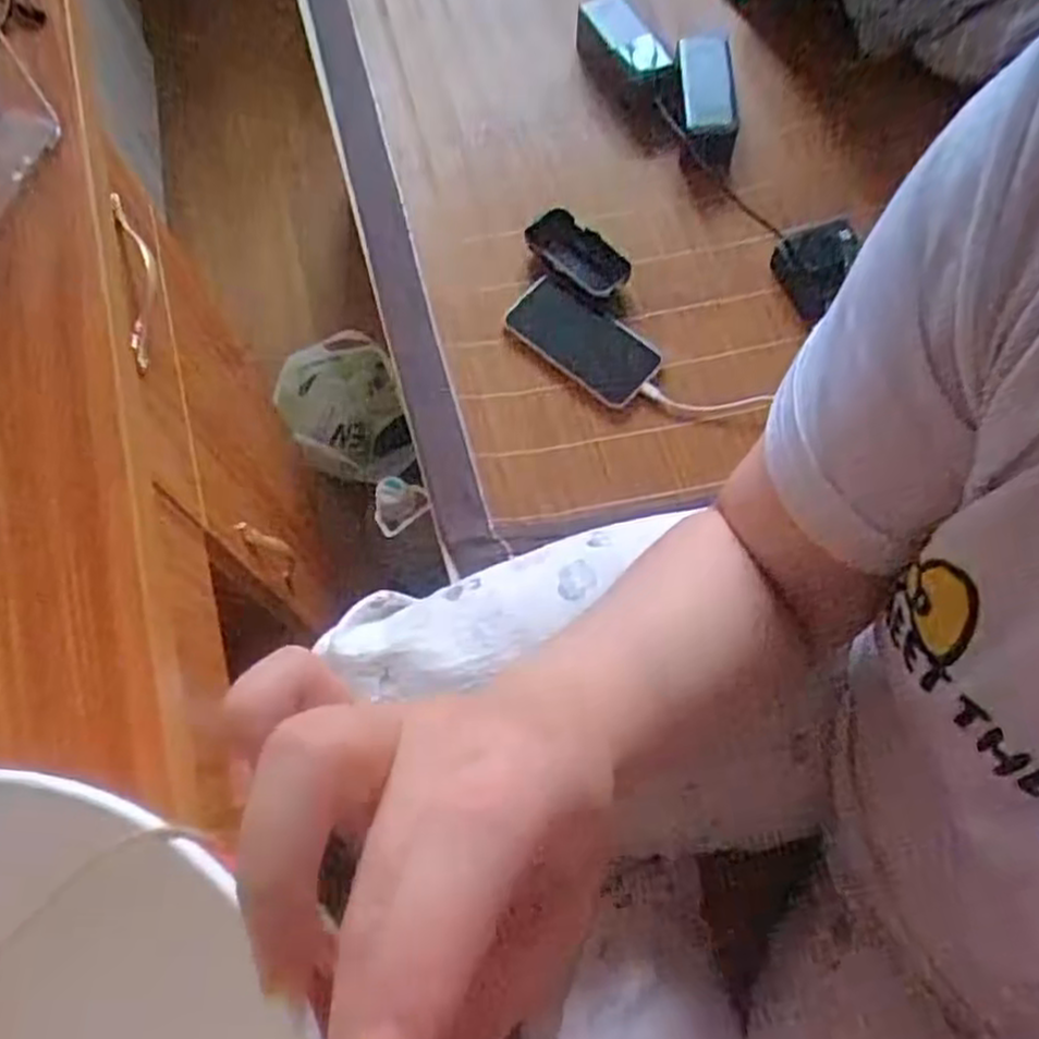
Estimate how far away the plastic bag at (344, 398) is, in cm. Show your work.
Edges: (314, 343), (375, 484)
True span: about 19.8 cm
Span in pixels = sqrt((375 - 314)^2 + (484 - 343)^2) = 154 px
Focal length: about 830 px
Depth = focal length * true span / span in pixels = 830 * 19.8 / 154 = 106.7 cm
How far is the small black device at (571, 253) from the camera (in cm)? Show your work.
Edges: (533, 221), (623, 287)
True span: about 10.7 cm
Span in pixels = sqrt((623 - 533)^2 + (287 - 221)^2) = 112 px
Depth = focal length * true span / span in pixels = 830 * 10.7 / 112 = 79.3 cm
